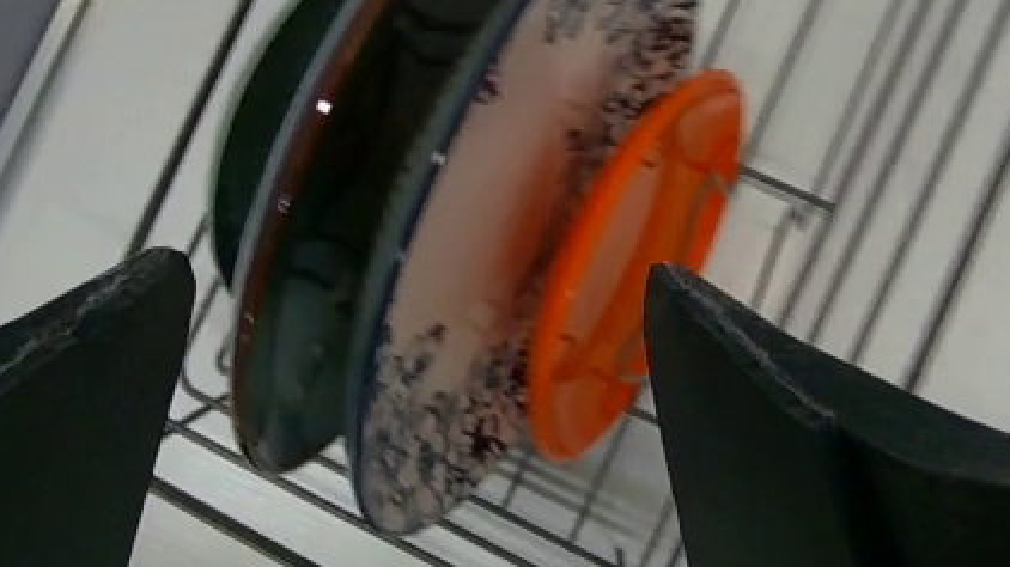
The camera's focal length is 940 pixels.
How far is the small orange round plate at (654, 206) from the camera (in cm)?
30.6
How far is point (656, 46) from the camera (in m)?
0.352
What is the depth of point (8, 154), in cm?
45.4
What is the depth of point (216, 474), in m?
0.425
